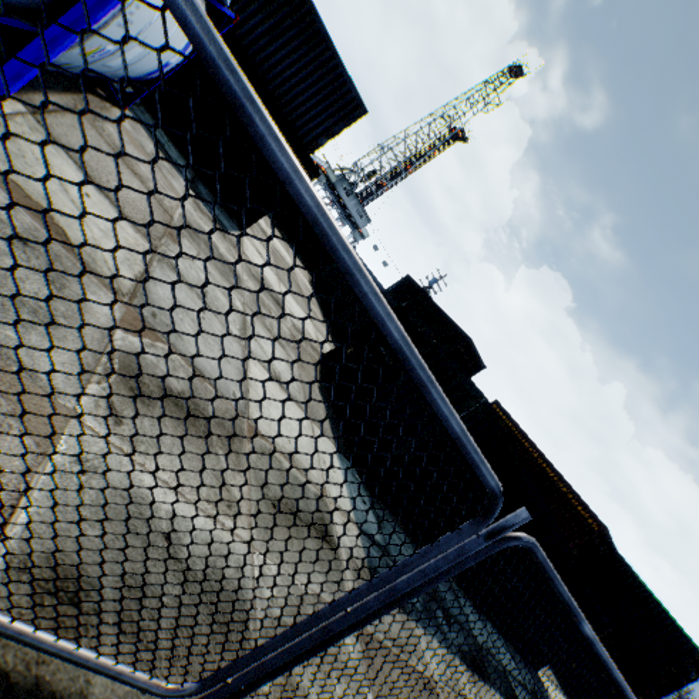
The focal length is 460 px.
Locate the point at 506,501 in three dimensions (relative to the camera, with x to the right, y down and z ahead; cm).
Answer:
(373, 363, 1057)

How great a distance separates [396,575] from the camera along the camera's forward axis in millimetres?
2181

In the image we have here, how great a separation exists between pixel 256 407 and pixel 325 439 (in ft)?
8.30

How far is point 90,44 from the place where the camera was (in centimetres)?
458

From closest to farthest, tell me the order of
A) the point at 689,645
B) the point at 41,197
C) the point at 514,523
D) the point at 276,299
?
the point at 514,523 → the point at 41,197 → the point at 276,299 → the point at 689,645

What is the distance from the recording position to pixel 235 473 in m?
4.70

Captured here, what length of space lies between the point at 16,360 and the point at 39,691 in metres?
1.96

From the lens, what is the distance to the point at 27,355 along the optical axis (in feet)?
10.3

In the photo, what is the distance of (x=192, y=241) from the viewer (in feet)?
28.4

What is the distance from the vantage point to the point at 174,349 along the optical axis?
17.0ft

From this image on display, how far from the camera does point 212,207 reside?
1.27 metres

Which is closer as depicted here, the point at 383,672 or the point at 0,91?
the point at 0,91

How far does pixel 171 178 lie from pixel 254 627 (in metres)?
9.45

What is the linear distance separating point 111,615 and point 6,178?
2357 millimetres

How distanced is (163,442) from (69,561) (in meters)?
1.50

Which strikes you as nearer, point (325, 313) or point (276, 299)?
point (276, 299)

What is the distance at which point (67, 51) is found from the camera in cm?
445

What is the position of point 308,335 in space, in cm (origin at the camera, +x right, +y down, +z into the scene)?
(-124, -40, 1400)

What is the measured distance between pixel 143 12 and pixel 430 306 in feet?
95.5

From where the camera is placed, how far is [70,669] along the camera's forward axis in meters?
2.10

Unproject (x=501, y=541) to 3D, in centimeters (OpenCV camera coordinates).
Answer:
(78, 98, 225)

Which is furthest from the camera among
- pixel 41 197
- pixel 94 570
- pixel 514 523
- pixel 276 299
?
pixel 276 299

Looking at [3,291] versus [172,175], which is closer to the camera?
[3,291]
